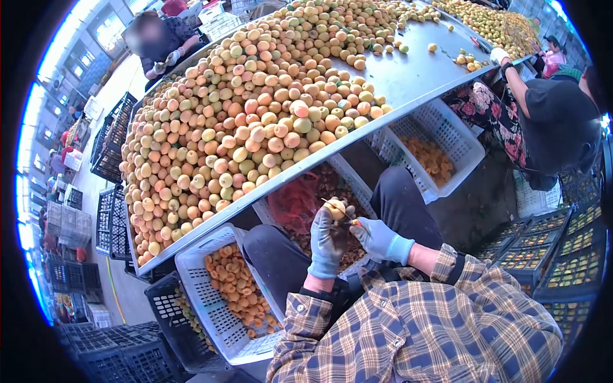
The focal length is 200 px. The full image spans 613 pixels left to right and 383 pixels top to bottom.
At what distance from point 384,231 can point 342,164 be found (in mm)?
363

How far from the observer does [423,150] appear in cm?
88.3

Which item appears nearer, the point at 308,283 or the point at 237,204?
the point at 308,283

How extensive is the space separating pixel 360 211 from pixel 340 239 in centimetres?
44.6

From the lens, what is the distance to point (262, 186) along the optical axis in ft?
1.575

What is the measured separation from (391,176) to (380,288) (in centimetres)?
26.4

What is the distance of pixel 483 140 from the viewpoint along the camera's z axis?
0.859 metres

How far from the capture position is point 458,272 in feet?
0.921

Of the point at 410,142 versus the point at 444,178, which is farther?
the point at 410,142

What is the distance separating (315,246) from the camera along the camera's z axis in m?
0.381

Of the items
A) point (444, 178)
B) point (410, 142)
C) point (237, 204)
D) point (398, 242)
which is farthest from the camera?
point (410, 142)

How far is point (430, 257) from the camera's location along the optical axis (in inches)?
12.42

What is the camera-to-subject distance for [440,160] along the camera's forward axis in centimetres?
83.6

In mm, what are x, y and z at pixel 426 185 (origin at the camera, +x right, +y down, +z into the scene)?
(420, -1, 675)

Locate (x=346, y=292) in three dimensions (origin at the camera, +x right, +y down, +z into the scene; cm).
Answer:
(6.5, 23.8, 38.8)

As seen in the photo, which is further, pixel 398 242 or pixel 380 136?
pixel 380 136

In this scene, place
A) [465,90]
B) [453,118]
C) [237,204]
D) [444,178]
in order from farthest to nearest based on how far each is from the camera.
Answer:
1. [444,178]
2. [453,118]
3. [465,90]
4. [237,204]

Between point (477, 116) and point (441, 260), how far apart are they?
697 millimetres

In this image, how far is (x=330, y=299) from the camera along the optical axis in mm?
361

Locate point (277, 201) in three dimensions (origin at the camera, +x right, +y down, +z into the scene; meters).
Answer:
(-0.152, 0.063, 0.726)

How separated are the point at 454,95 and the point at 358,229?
78.3 centimetres

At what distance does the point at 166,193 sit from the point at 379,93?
30.76 inches

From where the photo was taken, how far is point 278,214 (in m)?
0.725
